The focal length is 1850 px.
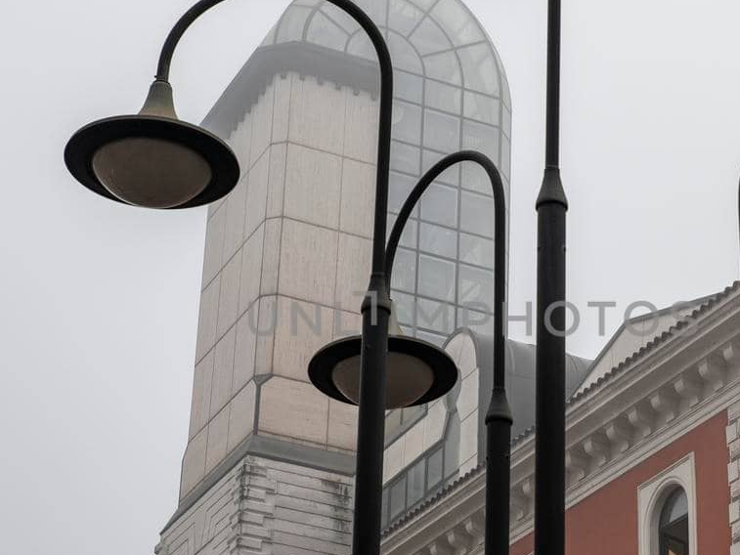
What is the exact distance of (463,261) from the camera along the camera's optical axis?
4277 cm

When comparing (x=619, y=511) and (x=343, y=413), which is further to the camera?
(x=343, y=413)

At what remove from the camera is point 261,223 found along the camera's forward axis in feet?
130

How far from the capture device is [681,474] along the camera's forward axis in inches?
795

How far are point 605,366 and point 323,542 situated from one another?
12.9m

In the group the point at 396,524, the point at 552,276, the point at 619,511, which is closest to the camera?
the point at 552,276

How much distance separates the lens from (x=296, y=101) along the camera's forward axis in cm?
4063

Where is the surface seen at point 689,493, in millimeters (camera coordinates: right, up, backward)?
(3474, -2355, -19956)

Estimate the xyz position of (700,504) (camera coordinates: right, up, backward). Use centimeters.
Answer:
(355, -244, -1972)

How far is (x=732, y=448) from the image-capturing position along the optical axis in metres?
19.4

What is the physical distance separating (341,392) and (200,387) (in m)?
32.7

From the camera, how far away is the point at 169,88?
7.93 metres

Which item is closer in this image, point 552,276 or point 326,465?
point 552,276

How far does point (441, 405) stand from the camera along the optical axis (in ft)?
103

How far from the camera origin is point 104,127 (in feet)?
25.0

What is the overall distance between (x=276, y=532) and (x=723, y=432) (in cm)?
1799

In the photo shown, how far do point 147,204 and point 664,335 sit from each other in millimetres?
13038

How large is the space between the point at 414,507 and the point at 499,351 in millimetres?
17090

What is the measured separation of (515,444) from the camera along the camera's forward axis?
23.1 metres

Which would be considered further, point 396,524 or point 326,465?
point 326,465

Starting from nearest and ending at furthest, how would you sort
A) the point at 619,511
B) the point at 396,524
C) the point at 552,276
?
the point at 552,276
the point at 619,511
the point at 396,524

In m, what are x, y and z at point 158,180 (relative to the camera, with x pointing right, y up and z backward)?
(-0.88, 0.41, -7.79)

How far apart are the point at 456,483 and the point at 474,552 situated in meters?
0.99
